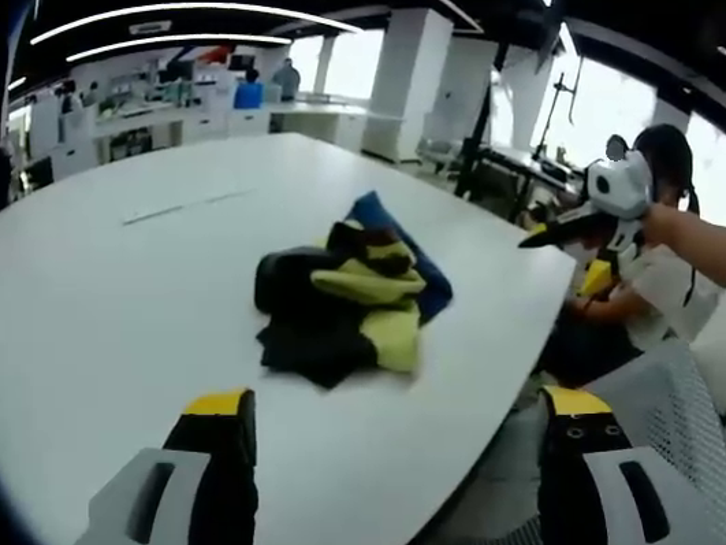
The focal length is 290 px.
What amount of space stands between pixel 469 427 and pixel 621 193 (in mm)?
306

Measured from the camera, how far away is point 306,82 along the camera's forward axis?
5.206 metres

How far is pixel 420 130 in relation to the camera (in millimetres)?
3908

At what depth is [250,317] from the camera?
0.277 meters

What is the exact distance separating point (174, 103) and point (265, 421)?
596.3cm

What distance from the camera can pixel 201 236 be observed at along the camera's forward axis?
1.273 ft

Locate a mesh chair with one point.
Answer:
[684,414]

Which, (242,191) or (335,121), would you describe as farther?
(335,121)

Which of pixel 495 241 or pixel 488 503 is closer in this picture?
pixel 488 503

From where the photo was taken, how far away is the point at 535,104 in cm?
311.3

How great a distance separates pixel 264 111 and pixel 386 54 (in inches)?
103.91

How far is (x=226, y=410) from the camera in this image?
0.088m

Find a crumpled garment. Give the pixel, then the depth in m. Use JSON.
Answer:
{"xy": [349, 297], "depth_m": 0.280}

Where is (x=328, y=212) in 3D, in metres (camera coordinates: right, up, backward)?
(-0.062, 0.106, -0.508)

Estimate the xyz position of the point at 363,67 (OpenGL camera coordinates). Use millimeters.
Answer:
(-105, 3777, -4381)

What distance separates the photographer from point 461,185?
89.5cm

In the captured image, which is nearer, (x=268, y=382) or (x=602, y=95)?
(x=268, y=382)

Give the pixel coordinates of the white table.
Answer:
(110,304)

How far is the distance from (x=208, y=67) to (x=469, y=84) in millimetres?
4891

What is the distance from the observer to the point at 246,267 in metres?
0.342
